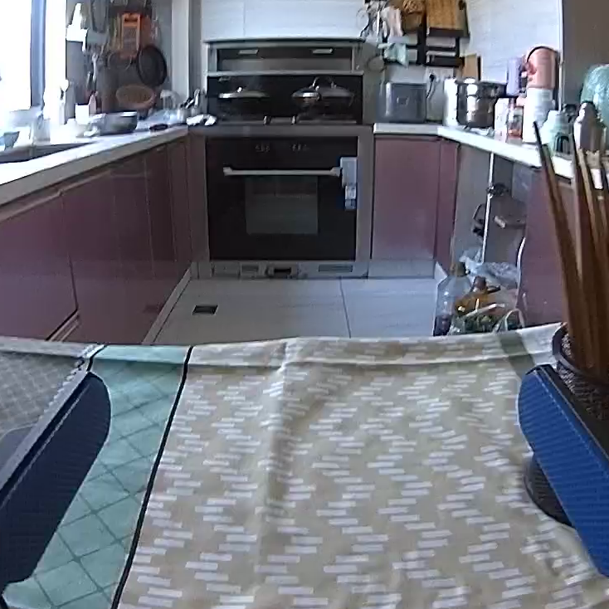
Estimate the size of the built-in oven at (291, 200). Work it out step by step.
Real size ≈ 80.1 cm
Edges: (207, 202), (369, 200)
Size in pixels = √((369 - 207)² + (202 - 200)²) = 162 px
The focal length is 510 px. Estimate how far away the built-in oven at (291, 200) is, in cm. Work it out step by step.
Depth = focal length × real size / size in pixels = 510 × 80.1 / 162 = 252.2 cm
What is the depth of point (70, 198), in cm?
116.4
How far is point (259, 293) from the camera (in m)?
2.431
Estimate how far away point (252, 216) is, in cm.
252.9
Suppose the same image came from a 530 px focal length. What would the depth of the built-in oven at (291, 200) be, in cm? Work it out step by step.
Depth = focal length × real size / size in pixels = 530 × 80.1 / 162 = 262.1 cm
